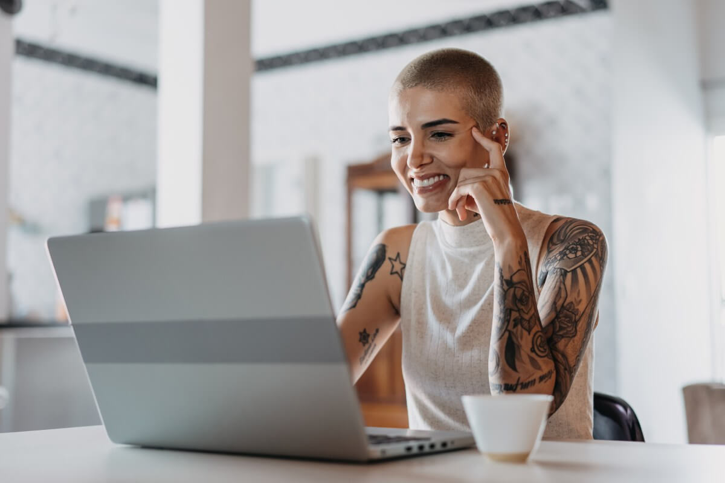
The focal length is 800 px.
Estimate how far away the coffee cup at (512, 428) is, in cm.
74.9
